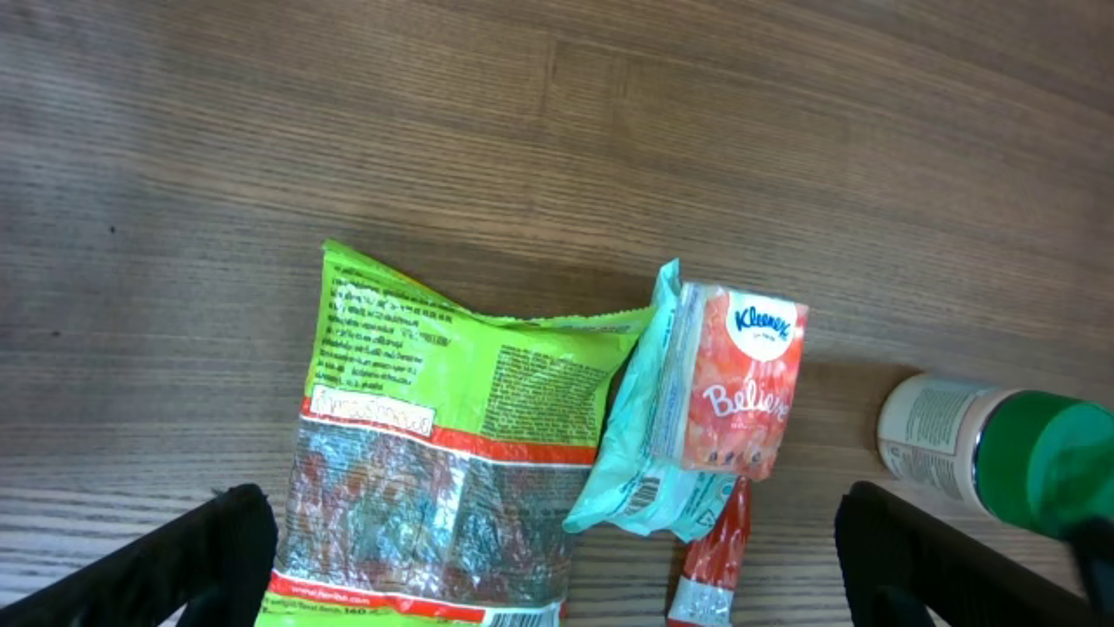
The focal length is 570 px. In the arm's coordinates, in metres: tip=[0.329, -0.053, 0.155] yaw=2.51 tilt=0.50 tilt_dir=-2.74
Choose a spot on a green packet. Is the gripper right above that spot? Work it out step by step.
Green packet: at (455, 397)
Going straight down, the gripper lands at: (464, 385)
Offset right in the picture: about -0.004 m
Offset up in the picture: about -0.005 m
Picture right, in the arm's axes = (cos(yaw), sin(yaw)) = (cos(2.51), sin(2.51)) = (-0.807, 0.590)
Picture up, in the arm's axes = (-sin(yaw), cos(yaw)) = (-0.590, -0.807)
Move = offset right * picture right + offset up * picture up = -0.004 * (-0.807, 0.590) + (-0.005) * (-0.590, -0.807) = (0.006, 0.002) m
Target = tip + move = (0.329, -0.053) + (0.006, 0.002) = (0.335, -0.051) m
Length of the move = sqrt(0.006^2 + 0.002^2) = 0.006 m
Lined up (within 0.02 m)? 0.006 < 0.02, so yes
